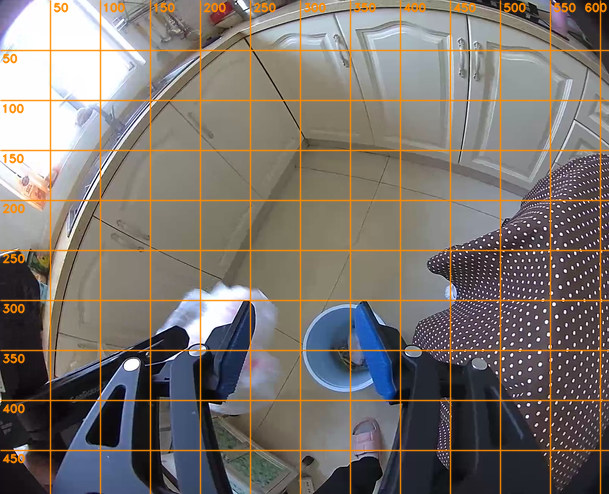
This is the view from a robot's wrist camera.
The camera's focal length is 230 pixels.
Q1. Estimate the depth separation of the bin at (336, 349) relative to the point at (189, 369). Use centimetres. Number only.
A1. 68.0

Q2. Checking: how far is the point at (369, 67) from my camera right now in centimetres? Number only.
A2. 59.3

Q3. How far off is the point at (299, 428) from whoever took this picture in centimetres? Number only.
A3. 71.2

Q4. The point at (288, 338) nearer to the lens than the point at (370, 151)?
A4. Yes.

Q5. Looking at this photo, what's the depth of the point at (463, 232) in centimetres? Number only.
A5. 75.9

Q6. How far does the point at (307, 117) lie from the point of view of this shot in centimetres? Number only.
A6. 99.4

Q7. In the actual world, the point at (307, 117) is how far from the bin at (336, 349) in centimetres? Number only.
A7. 100.7

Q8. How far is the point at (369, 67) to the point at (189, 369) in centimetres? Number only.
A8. 87.0

